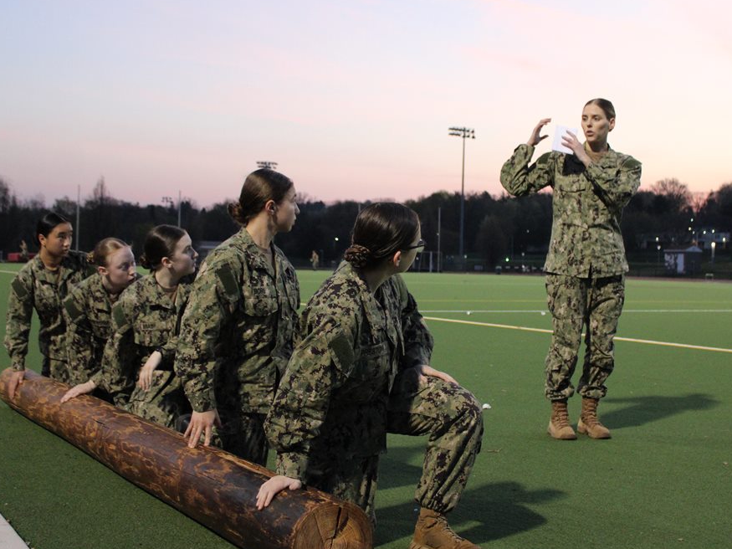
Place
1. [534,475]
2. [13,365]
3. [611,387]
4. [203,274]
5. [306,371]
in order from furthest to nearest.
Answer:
[611,387], [13,365], [534,475], [203,274], [306,371]

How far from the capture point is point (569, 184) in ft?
20.7

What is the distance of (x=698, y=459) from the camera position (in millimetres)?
5577

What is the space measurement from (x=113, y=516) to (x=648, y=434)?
369 cm

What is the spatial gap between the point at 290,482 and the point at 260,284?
1112 mm

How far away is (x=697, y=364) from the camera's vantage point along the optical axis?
34.2ft

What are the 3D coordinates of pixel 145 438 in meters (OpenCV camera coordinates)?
(-1.05, 0.78, 4.52)

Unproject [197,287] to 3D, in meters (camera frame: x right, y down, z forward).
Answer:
(-0.72, 0.06, 4.06)

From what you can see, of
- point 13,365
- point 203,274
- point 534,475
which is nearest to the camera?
point 203,274

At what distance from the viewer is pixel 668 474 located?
516 centimetres

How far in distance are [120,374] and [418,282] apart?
37236 millimetres

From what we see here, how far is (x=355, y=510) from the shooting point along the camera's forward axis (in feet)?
11.0

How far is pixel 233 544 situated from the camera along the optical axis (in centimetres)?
379

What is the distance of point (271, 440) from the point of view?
3.38 meters

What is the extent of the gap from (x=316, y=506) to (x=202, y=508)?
2.45 feet

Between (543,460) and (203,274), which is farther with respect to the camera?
(543,460)

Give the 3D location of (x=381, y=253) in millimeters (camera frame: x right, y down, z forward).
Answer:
(59, -76, 3465)

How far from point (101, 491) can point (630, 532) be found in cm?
255

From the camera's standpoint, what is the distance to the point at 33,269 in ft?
22.6

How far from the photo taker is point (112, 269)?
6214 millimetres

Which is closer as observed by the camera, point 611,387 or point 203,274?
point 203,274

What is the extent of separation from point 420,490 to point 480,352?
25.8 feet

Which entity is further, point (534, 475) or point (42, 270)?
point (42, 270)
